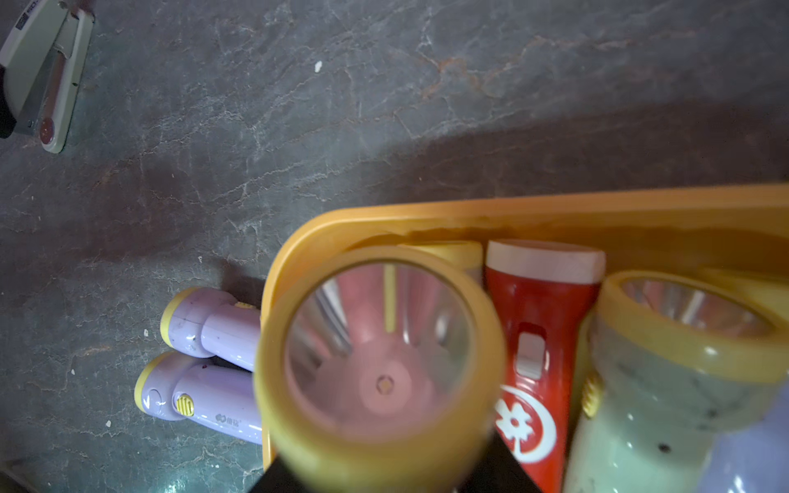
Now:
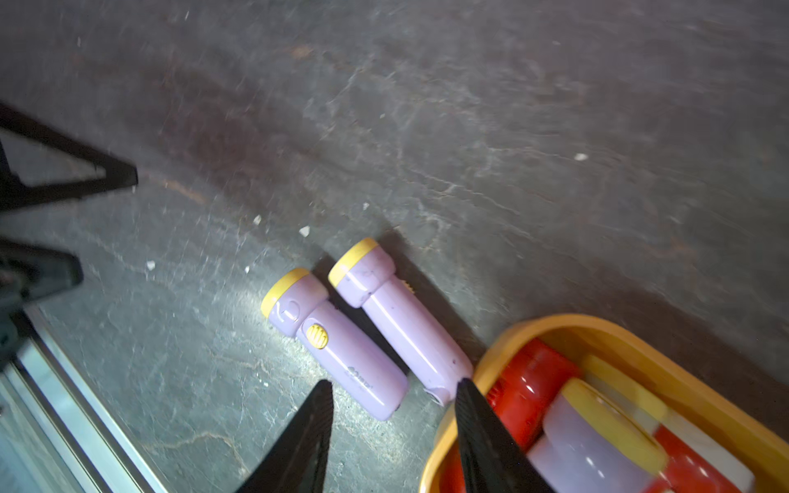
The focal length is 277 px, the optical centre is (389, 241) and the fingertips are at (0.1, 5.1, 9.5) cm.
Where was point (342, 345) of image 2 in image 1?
[206, 400]
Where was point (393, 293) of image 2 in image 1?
[217, 323]
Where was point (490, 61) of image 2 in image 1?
[213, 57]
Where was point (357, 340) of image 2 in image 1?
[222, 386]
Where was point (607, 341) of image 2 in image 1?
[346, 231]
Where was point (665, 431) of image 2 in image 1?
[489, 272]
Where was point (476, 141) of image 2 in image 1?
[240, 132]
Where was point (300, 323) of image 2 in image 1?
[170, 403]
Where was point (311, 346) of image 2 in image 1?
[188, 417]
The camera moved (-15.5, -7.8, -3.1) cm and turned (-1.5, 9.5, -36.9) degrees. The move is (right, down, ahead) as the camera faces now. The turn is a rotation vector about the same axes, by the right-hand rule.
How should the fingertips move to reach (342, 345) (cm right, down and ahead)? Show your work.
Same point in image 1: (206, 400)
Lens distortion: small
With the camera's turn undone = (206, 400) rotated by (1.5, -9.5, 36.9) degrees = (65, 238)
Shift in x = 65 - 342 = -277 px
Pixels from centre = 65 - 389 = -324 px
Depth = (focal length × move right - pixels from centre × move ahead) / shift = (277 × (-15.5) - (-324) × (-3.1)) / (-277) = (-4293.5 - 1004.4) / (-277) = -5297.9 / (-277) = 19.1 cm
Right of the camera ≈ -3.3 cm
Down from the camera ≈ 6.7 cm
Offset = (right, down, depth) - fingertips = (-3.3, 6.7, 19.1) - (0.1, 5.1, 9.5) = (-3.4, 1.6, 9.6) cm
Would the fingertips close on that exact spot? no
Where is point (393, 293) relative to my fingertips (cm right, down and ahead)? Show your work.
Same point in image 1: (217, 323)
Lens distortion: small
With the camera's turn undone = (217, 323) rotated by (1.5, -9.5, 36.9) degrees = (133, 175)
Shift in x = 133 - 393 = -260 px
Pixels from centre = 133 - 389 = -256 px
Depth = (focal length × move right - pixels from centre × move ahead) / shift = (277 × (-15.5) - (-256) × (-3.1)) / (-260) = (-4293.5 - 793.6) / (-260) = -5087.1 / (-260) = 19.6 cm
Right of the camera ≈ 0.3 cm
Down from the camera ≈ 3.4 cm
Offset = (right, down, depth) - fingertips = (0.3, 3.4, 19.6) - (0.1, 5.1, 9.5) = (0.2, -1.7, 10.1) cm
Would the fingertips close on that exact spot? no
